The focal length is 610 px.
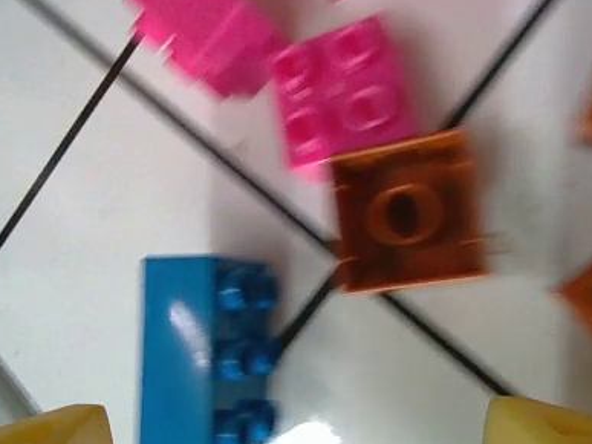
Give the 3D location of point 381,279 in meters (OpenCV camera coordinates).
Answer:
(0.018, 0.012, 0.132)

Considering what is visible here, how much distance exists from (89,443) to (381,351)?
8.3 cm

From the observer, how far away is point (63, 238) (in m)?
0.19

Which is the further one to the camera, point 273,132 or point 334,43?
point 273,132

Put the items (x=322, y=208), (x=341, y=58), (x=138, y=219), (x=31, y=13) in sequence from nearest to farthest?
(x=341, y=58) → (x=322, y=208) → (x=138, y=219) → (x=31, y=13)

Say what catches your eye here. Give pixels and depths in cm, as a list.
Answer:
- blue lego (202, 365): 13.3 cm

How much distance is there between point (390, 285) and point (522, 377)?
40 millimetres

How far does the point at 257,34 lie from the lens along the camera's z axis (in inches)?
6.01

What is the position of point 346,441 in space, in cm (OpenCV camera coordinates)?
(1.2, 5.4, 15.1)

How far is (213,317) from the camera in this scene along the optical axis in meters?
0.14

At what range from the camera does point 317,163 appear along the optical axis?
143 mm

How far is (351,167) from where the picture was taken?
0.14 metres

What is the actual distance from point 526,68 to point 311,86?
53 millimetres

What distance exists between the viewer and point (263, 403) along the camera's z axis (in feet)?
0.50

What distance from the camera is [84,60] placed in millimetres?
198

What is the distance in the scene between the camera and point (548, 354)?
13.7 centimetres

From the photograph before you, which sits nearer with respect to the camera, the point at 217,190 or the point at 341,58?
the point at 341,58

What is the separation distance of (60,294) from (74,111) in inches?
2.37
